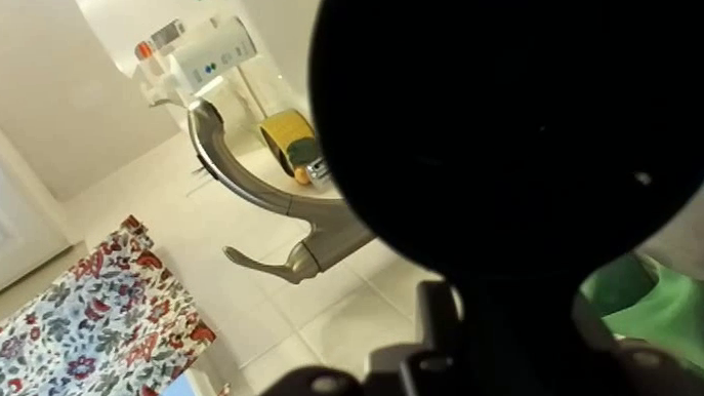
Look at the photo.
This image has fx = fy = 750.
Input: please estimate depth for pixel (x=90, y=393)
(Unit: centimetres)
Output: 109 centimetres, roughly.
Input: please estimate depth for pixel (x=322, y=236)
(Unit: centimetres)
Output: 104 centimetres, roughly.
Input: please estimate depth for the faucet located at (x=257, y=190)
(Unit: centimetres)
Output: 100 centimetres, roughly.
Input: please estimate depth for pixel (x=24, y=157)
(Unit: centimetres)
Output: 212 centimetres, roughly.
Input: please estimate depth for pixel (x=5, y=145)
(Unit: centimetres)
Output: 196 centimetres, roughly.
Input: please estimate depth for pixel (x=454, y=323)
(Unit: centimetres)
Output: 14 centimetres, roughly.
